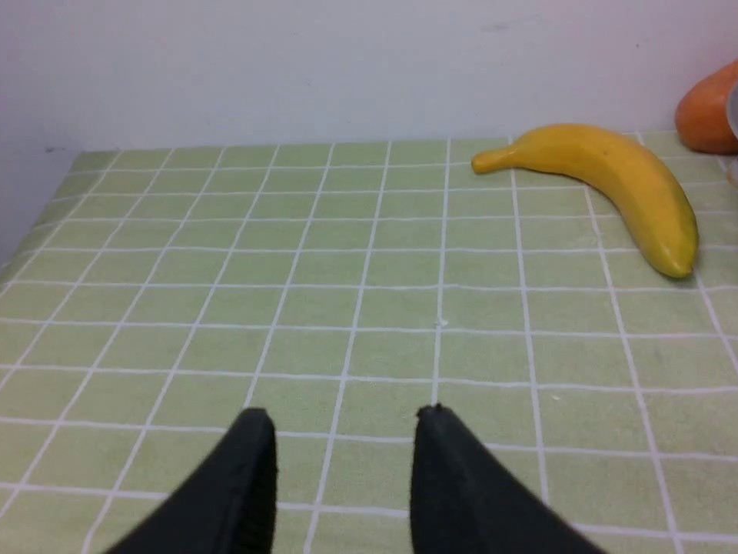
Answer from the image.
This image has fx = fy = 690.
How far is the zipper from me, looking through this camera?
I can't find the zipper in this picture.

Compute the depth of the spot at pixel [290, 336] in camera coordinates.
15.0 in

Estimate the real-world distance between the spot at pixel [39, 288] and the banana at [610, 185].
14.6 in

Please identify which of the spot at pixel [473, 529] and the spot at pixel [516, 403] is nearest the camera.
The spot at pixel [473, 529]

